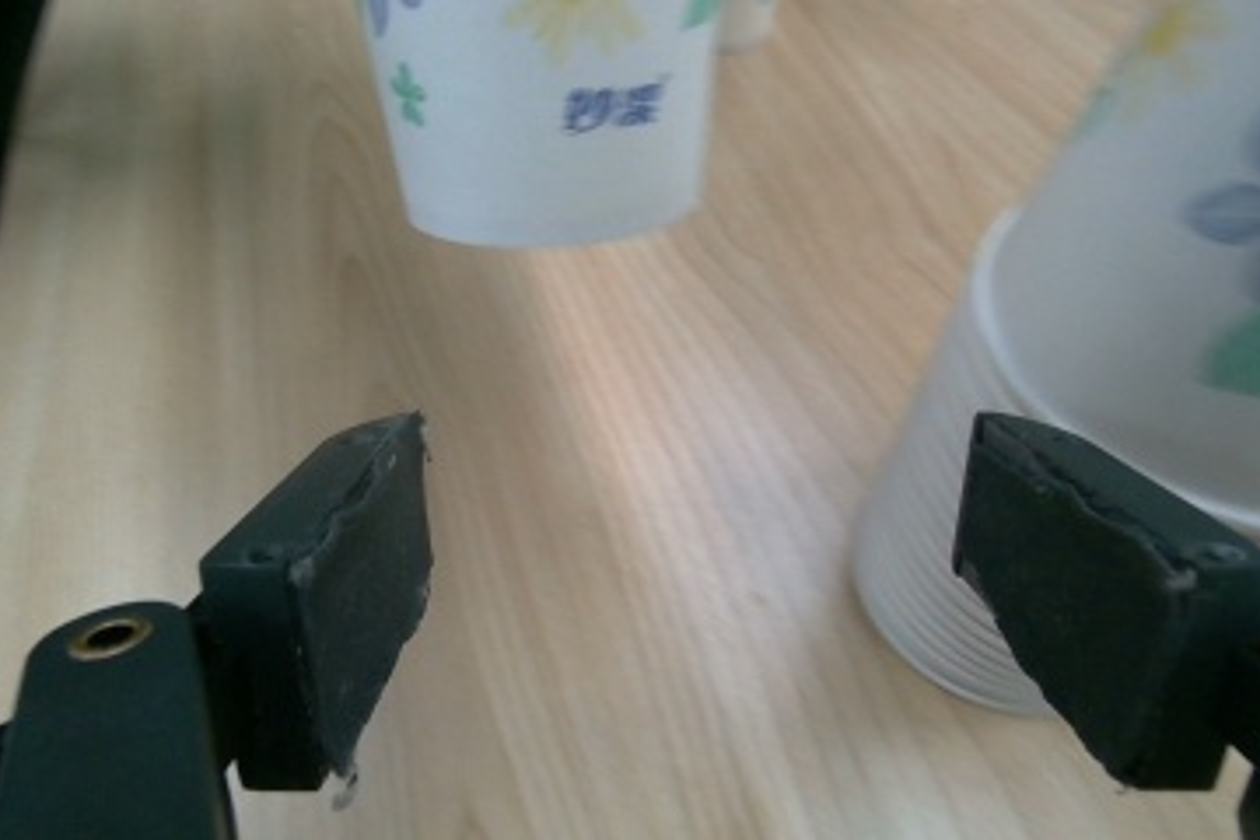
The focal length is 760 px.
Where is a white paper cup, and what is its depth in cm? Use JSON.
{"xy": [544, 92], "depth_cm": 10.8}
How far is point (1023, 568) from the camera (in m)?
0.085
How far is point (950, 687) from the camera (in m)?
0.174
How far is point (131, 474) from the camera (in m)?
0.221
